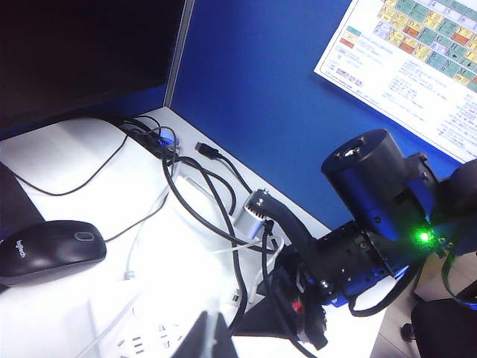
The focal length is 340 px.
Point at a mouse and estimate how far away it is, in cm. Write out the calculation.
Pixel: (48, 250)
Edge pixels: (44, 221), (55, 274)
Apparent size = √((55 − 44)² + (274 − 221)²) = 54 px
True size ≈ 5.7 cm
Depth = focal length × true size ÷ apparent size = 340 × 5.7 ÷ 54 = 35.9 cm
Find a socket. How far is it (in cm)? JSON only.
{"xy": [141, 341], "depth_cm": 32.5}
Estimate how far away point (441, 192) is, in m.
0.260
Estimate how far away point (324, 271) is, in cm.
29.6
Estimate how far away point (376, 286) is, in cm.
58.6
